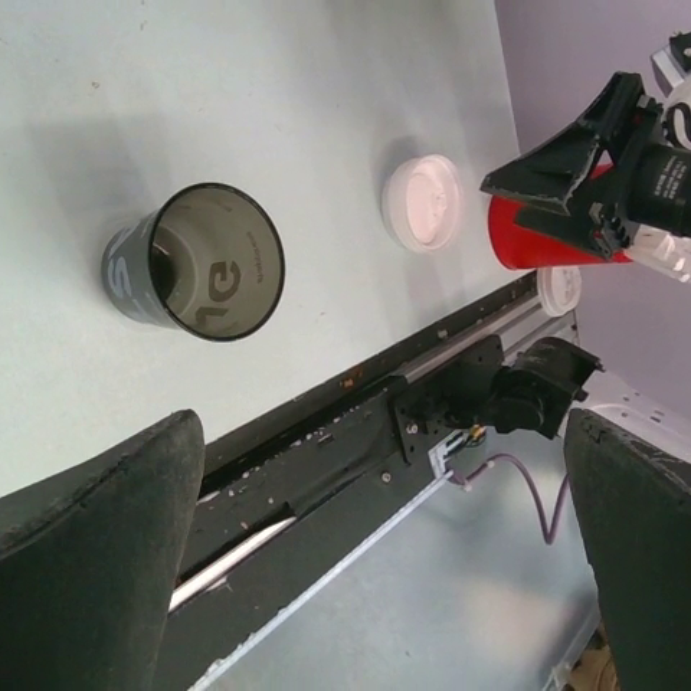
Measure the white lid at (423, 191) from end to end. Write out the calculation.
True size ≈ 8.9 cm
Endpoints: (423, 157), (423, 252)
Apparent size = 252 − 157 = 95 px
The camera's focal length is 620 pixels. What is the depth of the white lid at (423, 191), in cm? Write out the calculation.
Distance from the camera = focal length × true size ÷ apparent size = 620 × 8.9 ÷ 95 = 58.1 cm
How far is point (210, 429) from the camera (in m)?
0.451
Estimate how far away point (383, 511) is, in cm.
58.3
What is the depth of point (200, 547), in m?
0.442
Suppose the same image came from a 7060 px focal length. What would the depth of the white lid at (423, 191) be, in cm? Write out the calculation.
Distance from the camera = focal length × true size ÷ apparent size = 7060 × 8.9 ÷ 95 = 661.4 cm
